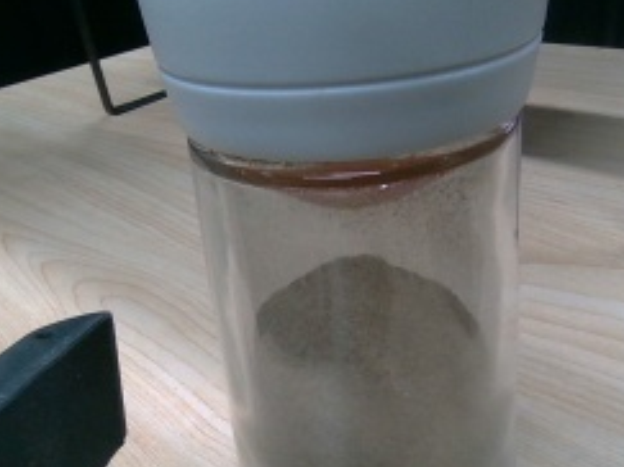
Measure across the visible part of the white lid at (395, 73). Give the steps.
True size ≈ 4.9 cm
Edge pixels: (163, 73), (530, 73)
Size in pixels = 530 − 163 = 367 px
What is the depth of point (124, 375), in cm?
17.9
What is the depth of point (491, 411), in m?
0.105
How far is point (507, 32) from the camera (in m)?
0.066
